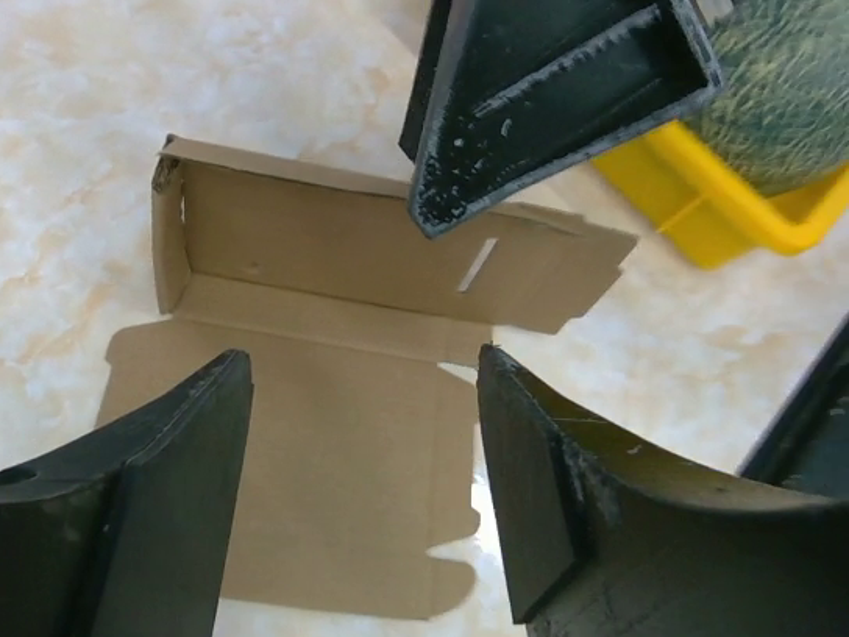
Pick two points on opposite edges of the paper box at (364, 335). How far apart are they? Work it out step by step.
Real size ≈ 16.4 cm
Edges: (312, 608), (394, 181)
Size in pixels = √((394 − 312)² + (608 − 181)²) = 435 px
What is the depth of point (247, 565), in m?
0.233
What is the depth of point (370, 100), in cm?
34.2
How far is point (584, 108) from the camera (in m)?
0.148
